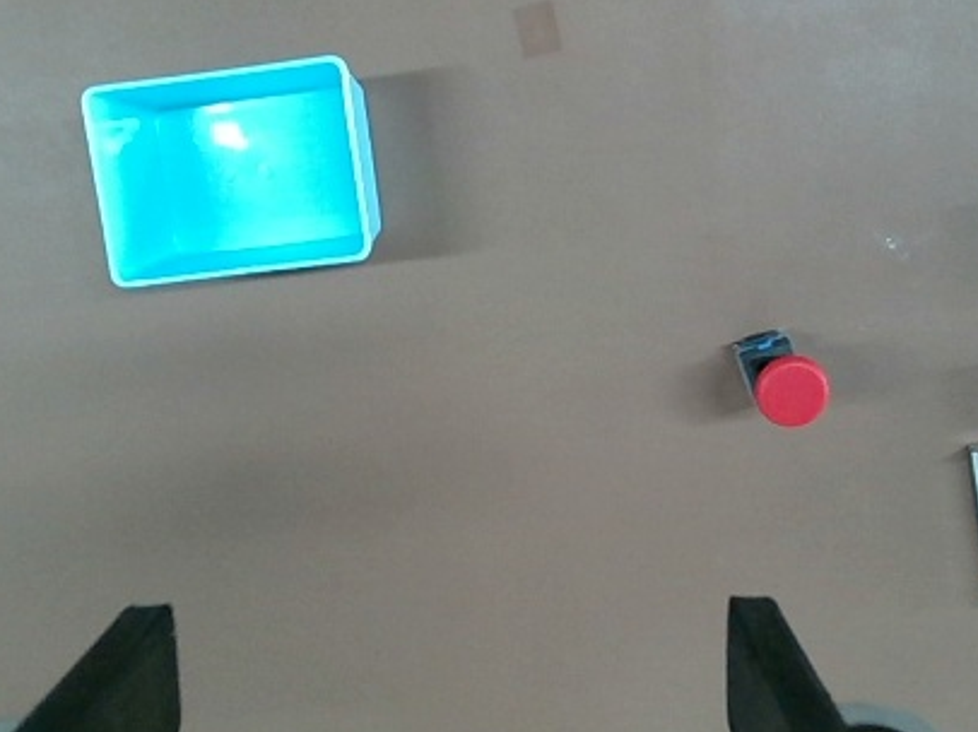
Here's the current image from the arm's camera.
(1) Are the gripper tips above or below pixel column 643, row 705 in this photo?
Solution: Above
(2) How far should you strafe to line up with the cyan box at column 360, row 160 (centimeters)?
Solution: Left by 7.3 centimetres
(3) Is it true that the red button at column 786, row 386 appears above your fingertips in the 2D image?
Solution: Yes
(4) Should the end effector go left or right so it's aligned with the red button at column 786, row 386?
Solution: Right
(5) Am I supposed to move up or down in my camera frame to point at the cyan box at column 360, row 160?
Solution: Up
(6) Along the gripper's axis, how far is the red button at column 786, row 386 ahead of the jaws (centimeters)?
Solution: Approximately 32.6 centimetres
